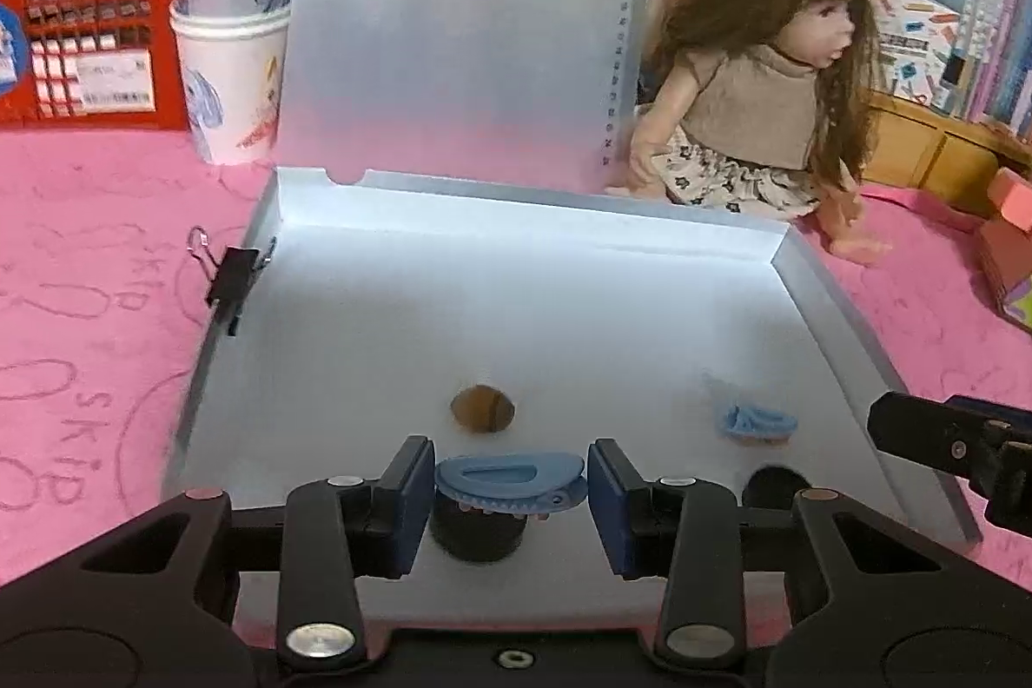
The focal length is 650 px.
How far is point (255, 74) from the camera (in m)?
0.340
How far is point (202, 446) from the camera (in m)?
0.199
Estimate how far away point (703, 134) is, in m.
0.429
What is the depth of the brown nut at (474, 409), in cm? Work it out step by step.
True size ≈ 2.5 cm
Edge pixels: (450, 409), (514, 409)
Apparent size = 514 - 450 = 64 px
Distance = focal length × true size / apparent size = 650 × 2.5 / 64 = 25.4 cm
